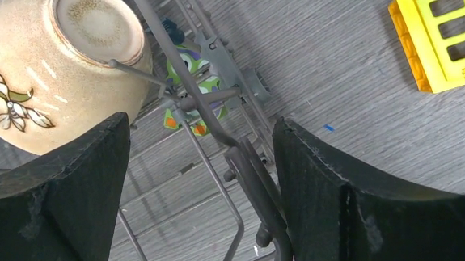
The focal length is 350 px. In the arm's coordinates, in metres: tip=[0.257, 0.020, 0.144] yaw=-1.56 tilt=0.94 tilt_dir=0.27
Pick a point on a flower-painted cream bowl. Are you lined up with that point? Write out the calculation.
Flower-painted cream bowl: at (44, 89)
Going straight down, the gripper lands at: (258, 108)
Gap right in the image: about -0.087 m
Gap up in the image: about 0.015 m
Image right, in the arm's axes = (cos(yaw), sin(yaw)) = (cos(-1.56), sin(-1.56)) = (0.011, -1.000)
Image up, in the arm's axes = (-sin(yaw), cos(yaw)) = (1.000, 0.011)
Move = gap right * image right + gap up * image up = -0.087 * (0.011, -1.000) + 0.015 * (1.000, 0.011) = (0.014, 0.087) m
New position = tip + move = (0.257, 0.020) + (0.014, 0.087) = (0.271, 0.107) m
Length of the move = sqrt(0.014^2 + 0.087^2) = 0.088 m
Lined up (within 0.02 m)? 0.088 >= 0.02, so no
